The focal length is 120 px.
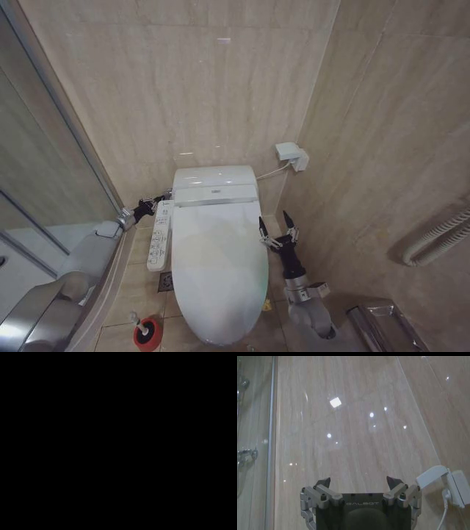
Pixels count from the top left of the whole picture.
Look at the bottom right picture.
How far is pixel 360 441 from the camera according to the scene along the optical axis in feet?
2.367

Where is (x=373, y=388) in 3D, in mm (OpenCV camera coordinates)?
(122, -297, 805)

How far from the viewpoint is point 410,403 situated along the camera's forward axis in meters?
0.670

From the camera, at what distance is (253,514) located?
759mm

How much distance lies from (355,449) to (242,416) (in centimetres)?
119.0

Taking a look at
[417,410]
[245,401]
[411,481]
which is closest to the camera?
[411,481]

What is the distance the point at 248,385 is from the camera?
1223mm

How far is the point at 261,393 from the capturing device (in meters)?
1.112

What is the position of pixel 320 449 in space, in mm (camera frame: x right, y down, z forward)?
(-233, 20, 801)

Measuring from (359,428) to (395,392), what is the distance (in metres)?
0.279

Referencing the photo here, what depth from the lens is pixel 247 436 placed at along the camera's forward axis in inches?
40.93

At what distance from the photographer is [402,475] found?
0.574 metres

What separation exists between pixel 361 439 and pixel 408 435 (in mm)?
258

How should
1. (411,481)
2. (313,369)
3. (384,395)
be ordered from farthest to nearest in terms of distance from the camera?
1. (313,369)
2. (384,395)
3. (411,481)

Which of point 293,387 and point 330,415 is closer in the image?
point 330,415

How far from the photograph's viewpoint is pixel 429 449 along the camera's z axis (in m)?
0.558

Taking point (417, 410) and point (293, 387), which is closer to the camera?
point (417, 410)

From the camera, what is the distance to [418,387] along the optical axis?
26.52 inches

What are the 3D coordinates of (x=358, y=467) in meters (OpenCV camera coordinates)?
(0.019, 0.091, 0.671)

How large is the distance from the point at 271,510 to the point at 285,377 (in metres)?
0.865

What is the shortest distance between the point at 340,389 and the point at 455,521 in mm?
858

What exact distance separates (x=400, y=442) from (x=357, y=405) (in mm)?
349
